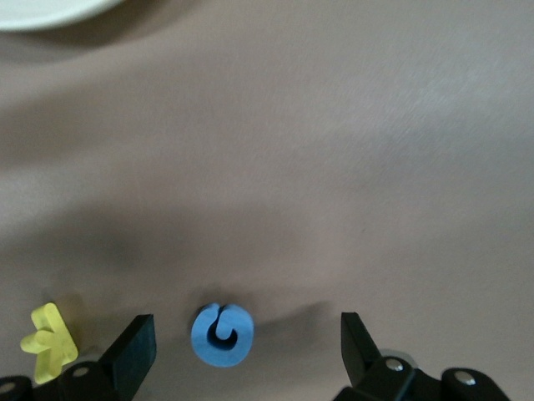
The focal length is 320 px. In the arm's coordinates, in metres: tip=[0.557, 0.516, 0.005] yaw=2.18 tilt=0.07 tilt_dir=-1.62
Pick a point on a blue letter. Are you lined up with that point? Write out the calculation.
Blue letter: pixel (222, 335)
Spot straight below the gripper: (247, 319)
Error right in the image: about -0.013 m
Error up in the image: about -0.008 m
Image right, in the arm's axes = (cos(yaw), sin(yaw)) = (cos(2.18), sin(2.18)) = (-0.572, 0.820)
Image up, in the arm's axes = (-sin(yaw), cos(yaw)) = (-0.820, -0.572)
Move = error right * image right + error up * image up = -0.013 * (-0.572, 0.820) + (-0.008) * (-0.820, -0.572) = (0.014, -0.006) m
New position = tip + move = (0.557, 0.516) + (0.014, -0.006) = (0.571, 0.510) m
Length of the move = sqrt(0.014^2 + (-0.006)^2) = 0.015 m
Lined up (within 0.02 m)? 0.015 < 0.02, so yes
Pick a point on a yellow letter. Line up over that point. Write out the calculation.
Yellow letter: pixel (52, 342)
Spot straight below the gripper: (247, 319)
Error right in the image: about -0.098 m
Error up in the image: about -0.010 m
Image right, in the arm's axes = (cos(yaw), sin(yaw)) = (cos(2.18), sin(2.18)) = (-0.572, 0.820)
Image up, in the arm's axes = (-sin(yaw), cos(yaw)) = (-0.820, -0.572)
Move = error right * image right + error up * image up = -0.098 * (-0.572, 0.820) + (-0.010) * (-0.820, -0.572) = (0.064, -0.075) m
New position = tip + move = (0.557, 0.516) + (0.064, -0.075) = (0.621, 0.441) m
Length of the move = sqrt(0.064^2 + (-0.075)^2) = 0.099 m
Lined up before the move (within 0.02 m)? 0.099 >= 0.02, so no
